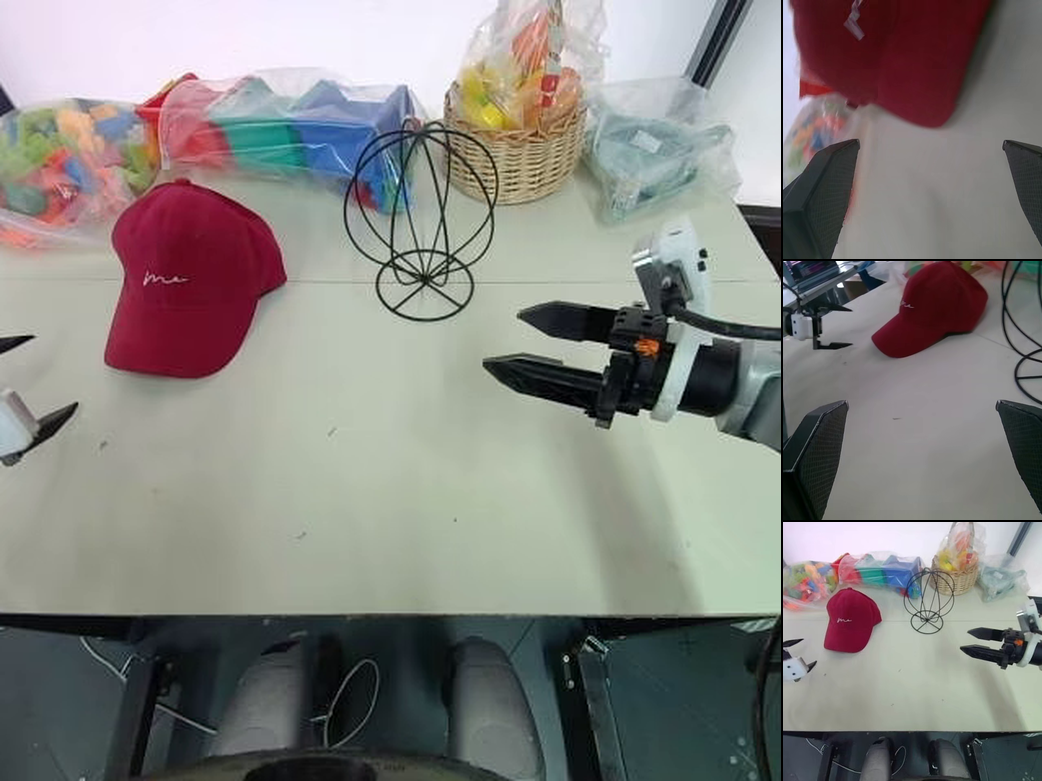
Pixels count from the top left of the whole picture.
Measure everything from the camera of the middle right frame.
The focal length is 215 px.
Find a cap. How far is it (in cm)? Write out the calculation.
Pixel: (937, 307)
Edge pixels: (902, 297), (957, 333)
Apparent span = sqrt((957 - 902)**2 + (333 - 297)**2) = 66 px
Physical span ~ 14.2 cm
Depth = focal length * physical span / apparent span = 215 * 14.2 / 66 = 46.3 cm
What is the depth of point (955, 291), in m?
0.424
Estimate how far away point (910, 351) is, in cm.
45.1
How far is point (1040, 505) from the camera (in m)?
0.072
